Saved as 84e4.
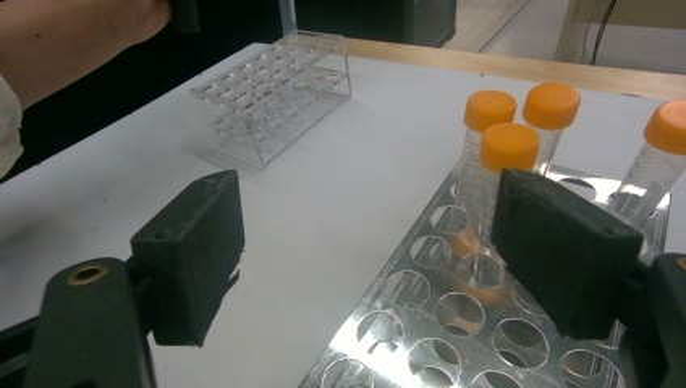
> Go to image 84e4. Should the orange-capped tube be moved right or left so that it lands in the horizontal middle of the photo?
Left.
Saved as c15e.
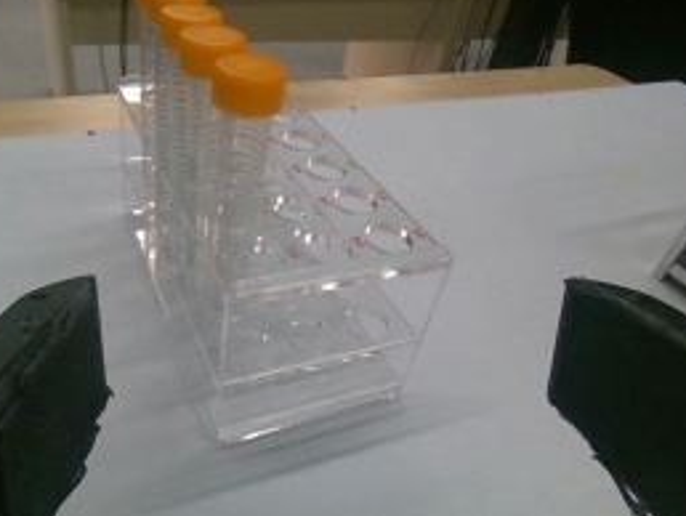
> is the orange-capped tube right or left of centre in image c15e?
Left.
